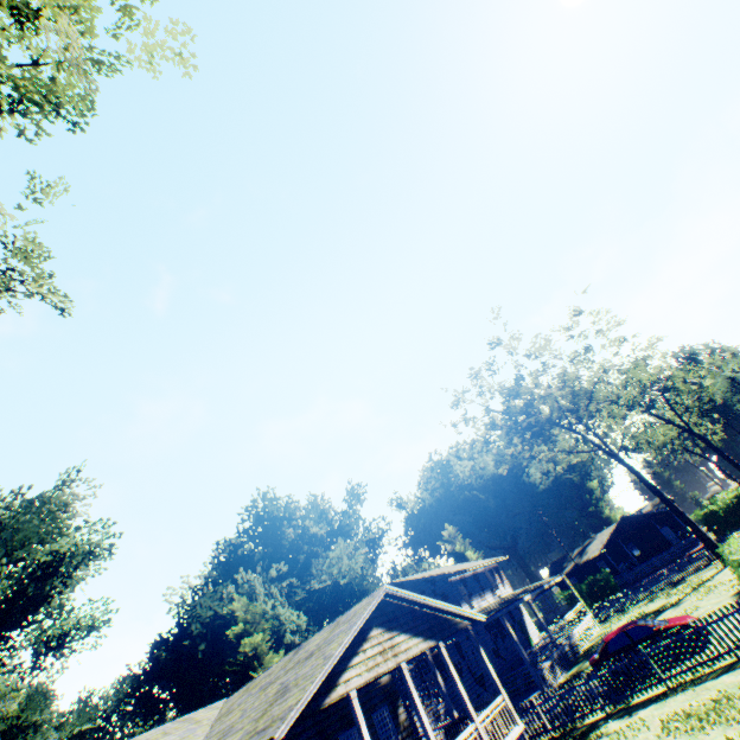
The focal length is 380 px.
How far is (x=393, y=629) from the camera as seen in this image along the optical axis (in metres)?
13.3

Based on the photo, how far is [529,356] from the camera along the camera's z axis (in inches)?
1261

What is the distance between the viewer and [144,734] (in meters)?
14.5

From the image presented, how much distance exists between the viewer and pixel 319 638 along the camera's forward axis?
13608 millimetres

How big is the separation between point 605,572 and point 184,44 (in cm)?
6055

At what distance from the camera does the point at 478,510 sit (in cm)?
7690

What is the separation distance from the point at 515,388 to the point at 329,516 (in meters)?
34.8

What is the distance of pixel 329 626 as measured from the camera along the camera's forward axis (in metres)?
14.3

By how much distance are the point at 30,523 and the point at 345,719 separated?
105 ft

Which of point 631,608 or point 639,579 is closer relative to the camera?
point 631,608

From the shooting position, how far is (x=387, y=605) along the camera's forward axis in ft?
45.4

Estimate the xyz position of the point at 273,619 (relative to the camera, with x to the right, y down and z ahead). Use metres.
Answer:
(-9.64, 25.06, 37.81)

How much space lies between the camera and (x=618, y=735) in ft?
39.5

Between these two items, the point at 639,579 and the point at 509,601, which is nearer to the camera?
the point at 509,601

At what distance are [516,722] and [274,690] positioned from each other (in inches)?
372

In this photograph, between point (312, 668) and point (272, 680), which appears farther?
point (272, 680)

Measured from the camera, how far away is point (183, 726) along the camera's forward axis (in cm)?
1455

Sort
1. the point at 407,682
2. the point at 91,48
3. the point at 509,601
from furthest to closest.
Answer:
the point at 509,601, the point at 407,682, the point at 91,48

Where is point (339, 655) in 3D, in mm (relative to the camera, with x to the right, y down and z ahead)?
(-841, 8033, 10611)

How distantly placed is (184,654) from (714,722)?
47.2 meters

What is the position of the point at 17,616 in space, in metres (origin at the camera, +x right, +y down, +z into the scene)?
(-28.03, 19.63, 30.00)

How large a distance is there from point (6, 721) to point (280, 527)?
137 feet

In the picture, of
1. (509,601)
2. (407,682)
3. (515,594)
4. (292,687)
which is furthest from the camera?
(515,594)
